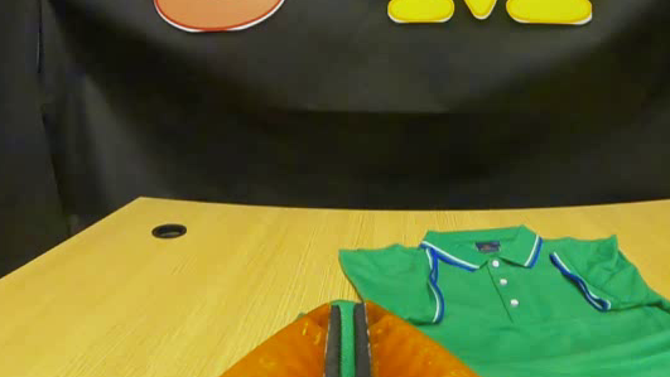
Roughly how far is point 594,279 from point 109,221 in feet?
2.117

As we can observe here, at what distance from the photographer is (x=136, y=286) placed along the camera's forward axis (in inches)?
15.35

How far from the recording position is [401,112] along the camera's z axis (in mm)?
629

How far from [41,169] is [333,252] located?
0.610m

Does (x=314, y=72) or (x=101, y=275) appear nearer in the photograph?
(x=101, y=275)

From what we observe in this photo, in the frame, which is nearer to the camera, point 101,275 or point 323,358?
point 323,358

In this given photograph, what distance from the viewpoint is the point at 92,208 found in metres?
0.723

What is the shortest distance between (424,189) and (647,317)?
0.428 meters

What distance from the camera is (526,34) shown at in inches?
22.44

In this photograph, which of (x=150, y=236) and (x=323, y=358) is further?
(x=150, y=236)

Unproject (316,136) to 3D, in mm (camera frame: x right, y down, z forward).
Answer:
(-31, -96, 657)

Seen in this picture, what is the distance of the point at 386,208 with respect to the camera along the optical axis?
674 millimetres

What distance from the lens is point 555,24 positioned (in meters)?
0.554

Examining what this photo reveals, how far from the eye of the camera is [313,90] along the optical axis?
2.060 feet

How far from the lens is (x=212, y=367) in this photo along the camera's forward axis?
289mm

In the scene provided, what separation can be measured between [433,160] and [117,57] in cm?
61.4

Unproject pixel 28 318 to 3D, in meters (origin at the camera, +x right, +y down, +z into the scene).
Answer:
(-0.302, 0.156, 0.298)

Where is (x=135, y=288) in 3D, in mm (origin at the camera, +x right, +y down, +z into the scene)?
(-214, 126, 388)

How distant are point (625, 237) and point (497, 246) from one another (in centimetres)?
20.9

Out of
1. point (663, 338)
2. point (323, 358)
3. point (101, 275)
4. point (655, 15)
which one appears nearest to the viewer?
point (323, 358)

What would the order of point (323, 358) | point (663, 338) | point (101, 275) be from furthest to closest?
point (101, 275) → point (663, 338) → point (323, 358)

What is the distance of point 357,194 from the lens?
675 millimetres

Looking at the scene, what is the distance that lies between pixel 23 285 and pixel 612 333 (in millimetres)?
599
